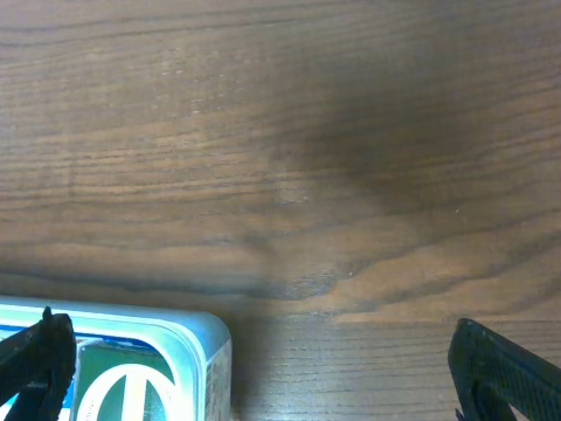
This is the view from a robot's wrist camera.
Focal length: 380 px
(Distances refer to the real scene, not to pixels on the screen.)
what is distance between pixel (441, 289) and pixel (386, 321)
approx. 3.5 cm
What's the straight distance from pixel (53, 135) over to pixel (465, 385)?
approx. 28.1 cm
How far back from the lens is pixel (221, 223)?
approx. 23.7 cm
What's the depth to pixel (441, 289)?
approx. 21.7 cm
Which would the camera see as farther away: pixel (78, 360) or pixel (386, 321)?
pixel (386, 321)
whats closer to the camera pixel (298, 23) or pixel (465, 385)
pixel (465, 385)
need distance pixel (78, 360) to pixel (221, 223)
approx. 10.6 cm
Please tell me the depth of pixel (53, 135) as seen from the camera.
approx. 25.9 cm
